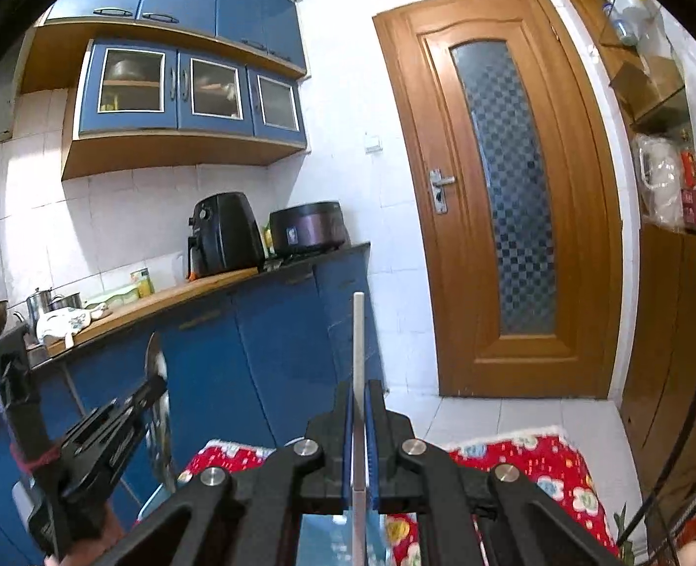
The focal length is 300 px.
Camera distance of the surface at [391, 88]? 1.144 m
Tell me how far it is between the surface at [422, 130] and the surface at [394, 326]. 0.906 m
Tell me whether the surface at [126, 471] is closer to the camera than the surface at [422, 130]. yes
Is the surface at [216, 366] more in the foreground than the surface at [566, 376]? yes
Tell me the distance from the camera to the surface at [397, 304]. 1.393 m
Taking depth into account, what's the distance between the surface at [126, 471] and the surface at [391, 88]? 1.602 m
